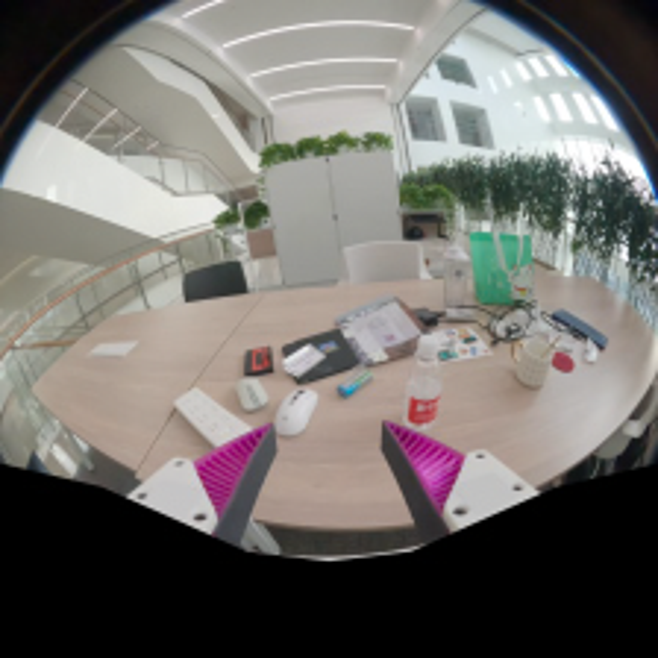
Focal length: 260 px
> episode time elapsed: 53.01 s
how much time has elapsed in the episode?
53.01 s
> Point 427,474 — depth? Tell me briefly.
89 mm, roughly.
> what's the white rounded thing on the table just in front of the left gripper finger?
A computer mouse.
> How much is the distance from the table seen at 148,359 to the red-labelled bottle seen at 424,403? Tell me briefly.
About 834 mm.
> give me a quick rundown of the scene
A two-finger gripper with magenta ribbed pads is over a cluttered table in a bright, modern building. The table has stationery, electronics, a drink bottle and a green bag on it. Behind it are chairs, a pale cabinet topped with plants, and more greenery on the right.
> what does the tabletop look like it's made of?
It looks like light wood or a wood-effect laminate.
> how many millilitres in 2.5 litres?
2500 ml
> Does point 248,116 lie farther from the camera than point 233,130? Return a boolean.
True
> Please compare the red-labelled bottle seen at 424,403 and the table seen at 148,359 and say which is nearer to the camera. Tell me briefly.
The red-labelled bottle is the nearer one.
